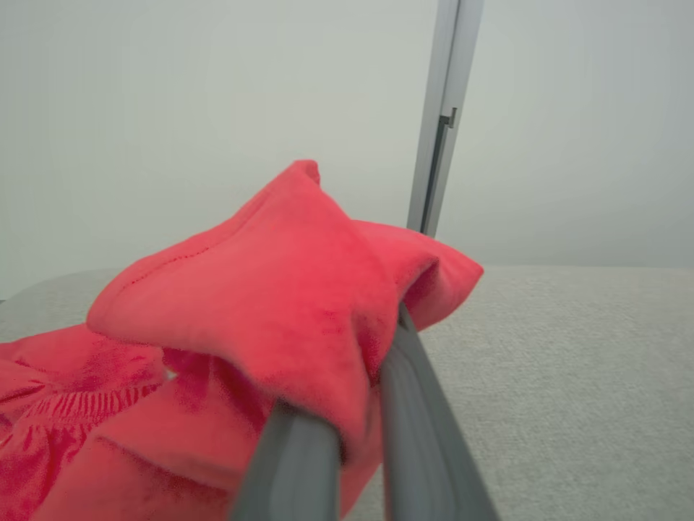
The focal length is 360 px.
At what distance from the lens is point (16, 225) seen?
0.669 metres

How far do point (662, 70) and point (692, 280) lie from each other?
391mm

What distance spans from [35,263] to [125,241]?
0.651ft

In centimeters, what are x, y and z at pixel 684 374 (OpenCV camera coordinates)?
(27.1, 9.2, 26.2)

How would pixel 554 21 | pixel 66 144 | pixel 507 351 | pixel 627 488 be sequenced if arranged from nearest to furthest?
pixel 627 488
pixel 507 351
pixel 554 21
pixel 66 144

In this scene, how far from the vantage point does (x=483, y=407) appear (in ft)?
0.786

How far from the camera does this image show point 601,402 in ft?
0.793

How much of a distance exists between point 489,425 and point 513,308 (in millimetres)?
143

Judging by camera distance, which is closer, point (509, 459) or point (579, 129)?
point (509, 459)

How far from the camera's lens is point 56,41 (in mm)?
516

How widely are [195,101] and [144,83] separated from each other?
78 mm

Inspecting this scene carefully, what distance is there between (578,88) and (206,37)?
60.4cm

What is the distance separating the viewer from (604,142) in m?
0.609

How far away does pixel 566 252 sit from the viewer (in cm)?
73.5

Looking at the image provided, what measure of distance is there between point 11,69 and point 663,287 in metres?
0.952

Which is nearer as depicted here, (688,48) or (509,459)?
(509,459)

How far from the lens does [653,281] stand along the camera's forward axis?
0.401m

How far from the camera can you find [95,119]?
0.576m

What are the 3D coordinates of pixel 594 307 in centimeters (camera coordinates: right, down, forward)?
(24.9, 4.8, 34.1)

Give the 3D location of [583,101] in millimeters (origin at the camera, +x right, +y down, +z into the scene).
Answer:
(407, -274, 573)

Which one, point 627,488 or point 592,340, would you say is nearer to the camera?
point 627,488

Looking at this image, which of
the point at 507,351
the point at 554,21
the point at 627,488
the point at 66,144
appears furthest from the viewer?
the point at 66,144

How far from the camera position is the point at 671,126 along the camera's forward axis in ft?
1.948
